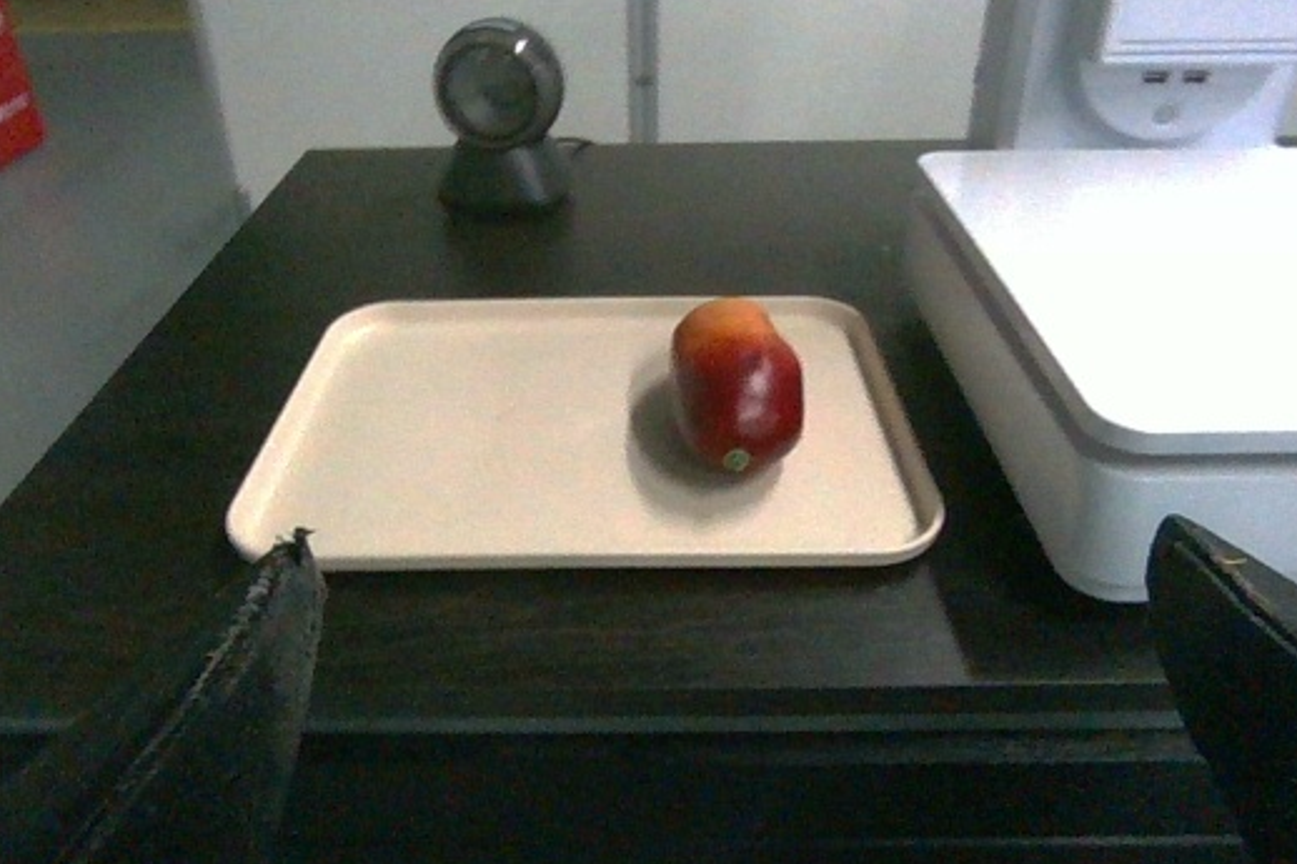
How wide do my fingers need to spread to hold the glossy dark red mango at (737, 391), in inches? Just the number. 2.2
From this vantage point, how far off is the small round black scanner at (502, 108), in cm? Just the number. 71.4
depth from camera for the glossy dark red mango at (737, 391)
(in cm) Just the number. 43.2
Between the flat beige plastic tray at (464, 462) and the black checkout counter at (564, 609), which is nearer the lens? black checkout counter
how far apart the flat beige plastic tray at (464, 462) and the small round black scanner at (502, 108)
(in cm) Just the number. 32.9
